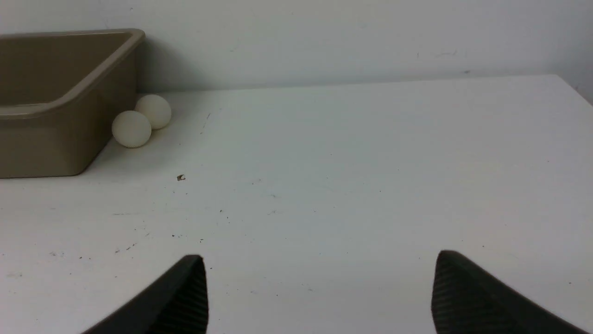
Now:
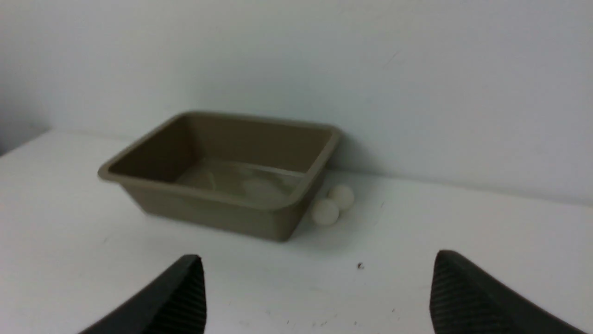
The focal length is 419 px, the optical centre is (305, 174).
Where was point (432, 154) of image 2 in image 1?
[257, 52]
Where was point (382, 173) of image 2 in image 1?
[208, 86]
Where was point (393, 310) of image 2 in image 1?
[222, 211]
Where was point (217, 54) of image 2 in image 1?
out of view
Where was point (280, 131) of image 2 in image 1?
[62, 47]
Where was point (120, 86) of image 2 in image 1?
out of view
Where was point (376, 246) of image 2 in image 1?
[202, 154]
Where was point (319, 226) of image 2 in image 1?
[128, 148]
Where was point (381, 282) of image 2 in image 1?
[207, 188]
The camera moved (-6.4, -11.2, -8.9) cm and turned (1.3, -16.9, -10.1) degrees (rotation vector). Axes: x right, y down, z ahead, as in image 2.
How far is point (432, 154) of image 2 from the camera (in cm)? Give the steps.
Same point in image 1: (257, 52)
Lens distortion: small
Without the rotation = (257, 52) rotated by (-1.3, 16.9, 10.1) degrees = (403, 65)
Parallax in y = 65 - 154 = -89 px
Pixels from centre = 65 - 174 = -109 px
Depth = (focal length * move down - pixels from centre * move ahead) / parallax = (419 * (-11.2) - (-109) * (-8.9)) / (-89) = (-4692.8 - 970.1) / (-89) = -5662.9 / (-89) = 63.6 cm
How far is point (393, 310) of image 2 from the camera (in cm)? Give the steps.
Same point in image 1: (222, 211)
Lens distortion: small
Without the rotation = (222, 211) rotated by (-1.3, 16.9, 10.1) degrees = (340, 216)
Parallax in y = 216 - 310 = -94 px
Pixels from centre = 216 - 174 = 42 px
Depth = (focal length * move down - pixels from centre * move ahead) / parallax = (419 * (-11.2) - 42 * (-8.9)) / (-94) = (-4692.8 - (-373.8)) / (-94) = -4319 / (-94) = 45.9 cm
